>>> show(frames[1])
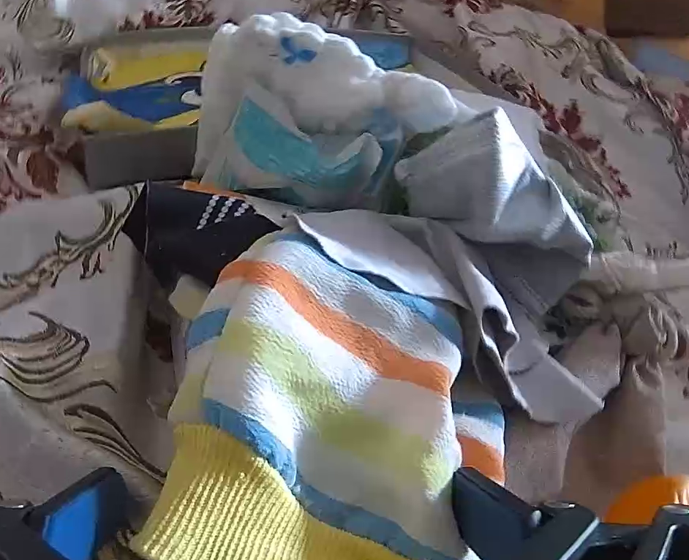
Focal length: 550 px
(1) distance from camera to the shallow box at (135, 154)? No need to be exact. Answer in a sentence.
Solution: The shallow box at (135, 154) sits about 30 centimeters away.
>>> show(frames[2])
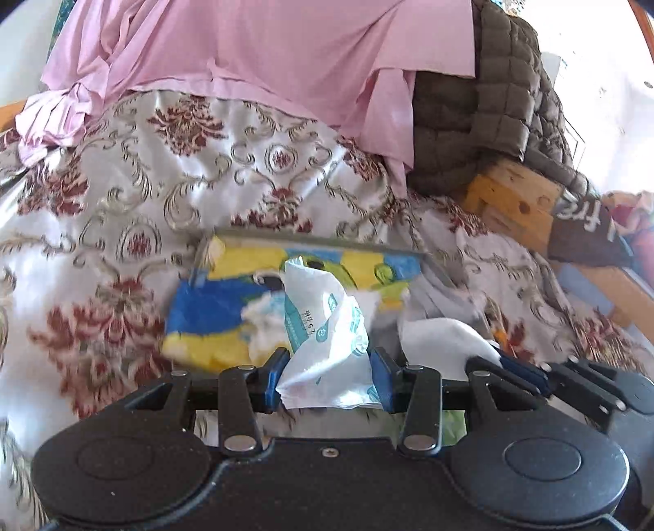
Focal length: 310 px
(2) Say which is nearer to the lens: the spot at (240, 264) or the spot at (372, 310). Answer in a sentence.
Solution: The spot at (372, 310) is nearer.
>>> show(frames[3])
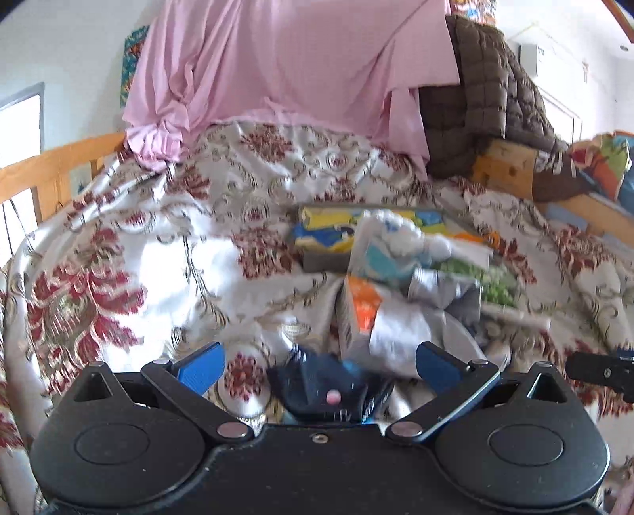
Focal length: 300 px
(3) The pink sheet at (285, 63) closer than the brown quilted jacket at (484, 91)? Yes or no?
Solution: No
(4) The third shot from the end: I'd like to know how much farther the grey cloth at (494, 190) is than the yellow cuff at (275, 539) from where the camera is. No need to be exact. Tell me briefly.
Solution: By about 8 centimeters.
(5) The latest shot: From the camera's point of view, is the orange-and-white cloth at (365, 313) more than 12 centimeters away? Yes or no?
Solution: Yes
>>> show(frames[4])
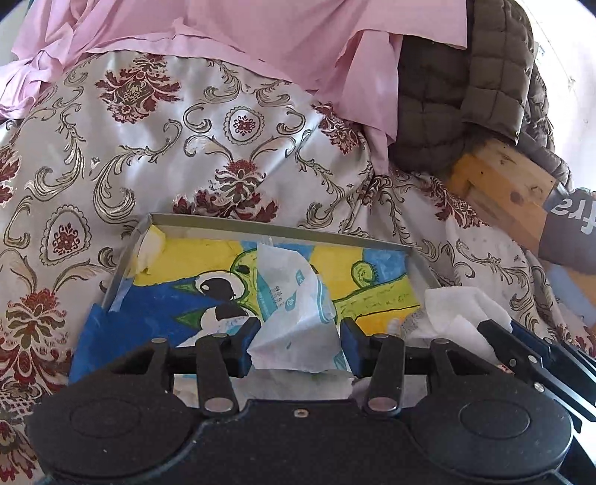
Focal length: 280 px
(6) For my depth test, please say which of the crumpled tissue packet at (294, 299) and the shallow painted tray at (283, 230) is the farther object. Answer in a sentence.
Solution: It's the shallow painted tray.
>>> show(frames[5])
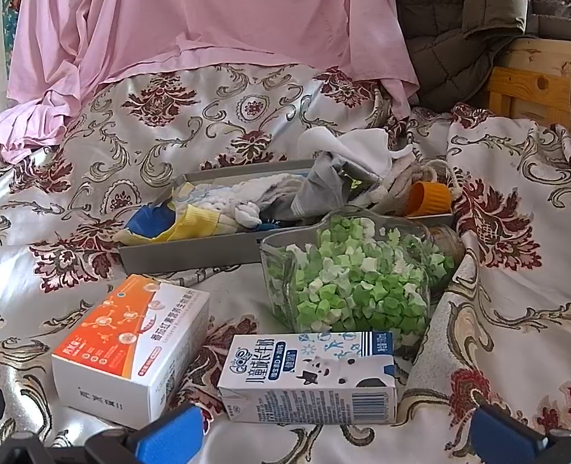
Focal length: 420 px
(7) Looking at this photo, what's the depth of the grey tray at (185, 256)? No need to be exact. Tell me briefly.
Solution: Around 42 centimeters.
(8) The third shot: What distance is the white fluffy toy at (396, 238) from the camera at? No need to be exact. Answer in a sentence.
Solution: It's about 36 centimeters away.
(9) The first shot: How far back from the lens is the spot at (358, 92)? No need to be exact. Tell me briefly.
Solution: 25 centimeters from the camera.
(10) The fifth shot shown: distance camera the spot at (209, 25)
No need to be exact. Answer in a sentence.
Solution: It's about 103 centimeters away.
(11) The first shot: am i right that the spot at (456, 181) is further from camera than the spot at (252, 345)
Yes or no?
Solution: Yes
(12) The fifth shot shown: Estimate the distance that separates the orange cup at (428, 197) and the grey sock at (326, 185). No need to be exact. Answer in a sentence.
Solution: It's about 10 centimeters.
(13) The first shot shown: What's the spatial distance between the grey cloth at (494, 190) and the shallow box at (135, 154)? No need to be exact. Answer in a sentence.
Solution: It comes to 21 centimeters.
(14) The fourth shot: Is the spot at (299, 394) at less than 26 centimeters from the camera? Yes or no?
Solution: Yes
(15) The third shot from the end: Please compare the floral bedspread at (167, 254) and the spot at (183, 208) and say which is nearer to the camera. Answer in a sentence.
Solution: I'd say the floral bedspread at (167, 254).
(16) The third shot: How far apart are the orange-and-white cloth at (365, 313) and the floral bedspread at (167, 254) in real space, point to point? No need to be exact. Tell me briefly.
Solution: About 22 centimeters.
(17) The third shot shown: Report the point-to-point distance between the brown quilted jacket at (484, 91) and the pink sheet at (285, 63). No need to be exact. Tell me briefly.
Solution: Just about 72 centimeters.
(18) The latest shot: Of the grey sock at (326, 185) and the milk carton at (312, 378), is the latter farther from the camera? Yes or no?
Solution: No
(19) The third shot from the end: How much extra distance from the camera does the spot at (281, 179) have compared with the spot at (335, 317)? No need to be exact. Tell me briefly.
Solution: Estimated 32 centimeters.
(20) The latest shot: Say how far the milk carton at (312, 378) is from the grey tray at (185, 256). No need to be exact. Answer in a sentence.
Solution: It's about 23 centimeters.
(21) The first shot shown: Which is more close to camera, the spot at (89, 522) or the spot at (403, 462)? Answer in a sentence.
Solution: The spot at (89, 522) is closest.
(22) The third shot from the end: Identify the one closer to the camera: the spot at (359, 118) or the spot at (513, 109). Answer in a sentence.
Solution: The spot at (513, 109) is nearer.
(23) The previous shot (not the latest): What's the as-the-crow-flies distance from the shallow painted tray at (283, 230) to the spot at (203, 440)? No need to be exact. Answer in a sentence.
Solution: The distance is about 29 centimeters.
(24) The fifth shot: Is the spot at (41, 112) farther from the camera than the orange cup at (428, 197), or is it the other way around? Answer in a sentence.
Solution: The spot at (41, 112) sits farther back.
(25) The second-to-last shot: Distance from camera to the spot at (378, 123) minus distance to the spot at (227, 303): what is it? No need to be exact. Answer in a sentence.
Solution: I'd say 26 centimeters.
